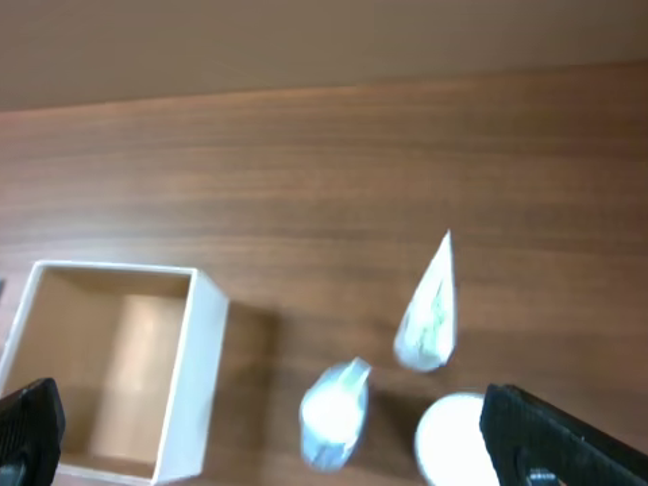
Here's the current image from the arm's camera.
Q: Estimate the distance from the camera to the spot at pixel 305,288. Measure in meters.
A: 0.498
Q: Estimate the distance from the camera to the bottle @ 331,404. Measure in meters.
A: 0.288
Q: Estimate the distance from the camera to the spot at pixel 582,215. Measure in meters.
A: 0.497
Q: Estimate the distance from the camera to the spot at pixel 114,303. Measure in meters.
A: 0.514
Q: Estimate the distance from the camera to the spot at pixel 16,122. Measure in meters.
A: 0.662
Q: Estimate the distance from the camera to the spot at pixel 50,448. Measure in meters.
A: 0.085
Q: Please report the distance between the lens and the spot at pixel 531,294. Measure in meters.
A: 0.469
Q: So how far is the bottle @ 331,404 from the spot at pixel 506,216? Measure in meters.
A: 0.324
